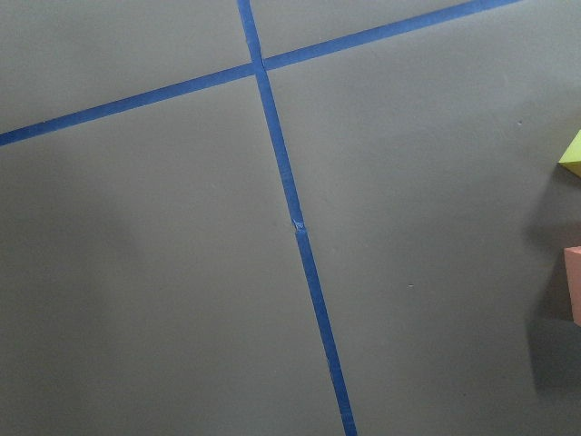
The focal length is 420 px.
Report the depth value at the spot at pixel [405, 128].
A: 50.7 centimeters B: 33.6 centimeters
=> B
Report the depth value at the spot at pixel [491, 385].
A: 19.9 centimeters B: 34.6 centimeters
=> B
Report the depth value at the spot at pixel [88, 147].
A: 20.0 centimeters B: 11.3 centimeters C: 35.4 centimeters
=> C
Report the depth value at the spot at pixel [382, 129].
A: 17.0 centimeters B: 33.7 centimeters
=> B
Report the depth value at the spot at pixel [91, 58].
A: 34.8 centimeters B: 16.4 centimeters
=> A
